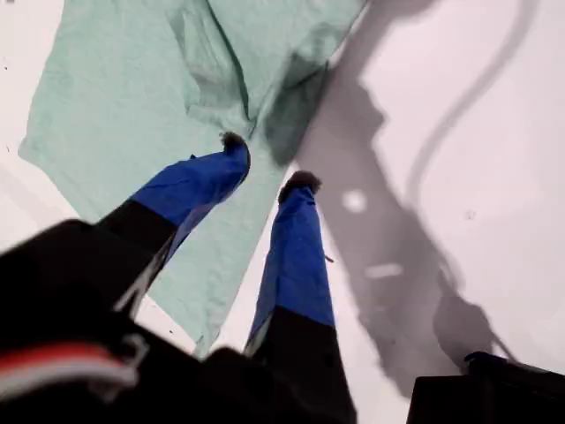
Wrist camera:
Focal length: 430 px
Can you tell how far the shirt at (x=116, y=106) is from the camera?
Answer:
12.7 in
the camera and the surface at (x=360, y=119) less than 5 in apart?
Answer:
No
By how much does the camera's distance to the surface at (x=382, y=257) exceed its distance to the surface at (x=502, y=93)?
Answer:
2.2 in
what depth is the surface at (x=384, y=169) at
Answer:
9.9 in
